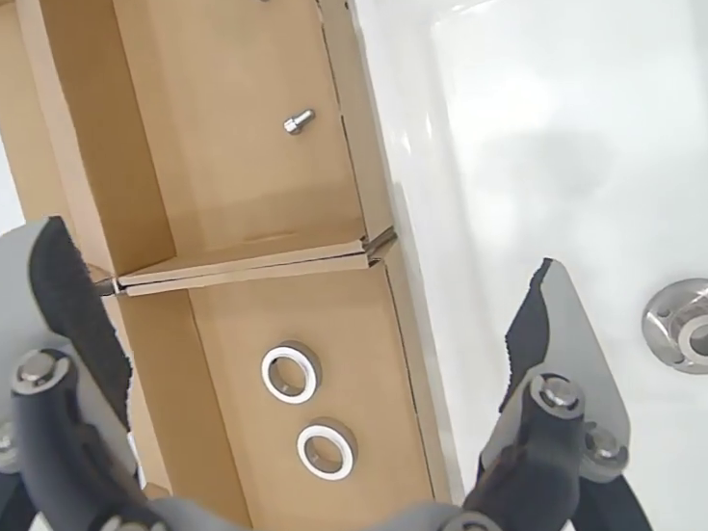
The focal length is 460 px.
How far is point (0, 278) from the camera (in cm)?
8.7
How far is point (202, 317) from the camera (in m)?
0.423
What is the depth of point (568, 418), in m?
0.079
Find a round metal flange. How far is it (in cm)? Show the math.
Position in the image: (697, 325)
Edge pixels: (699, 278), (699, 373)
Size in the image = 373 - 278 = 95 px
Real size: about 5.3 cm
Depth = focal length * real size / size in the image = 460 * 5.3 / 95 = 25.7 cm
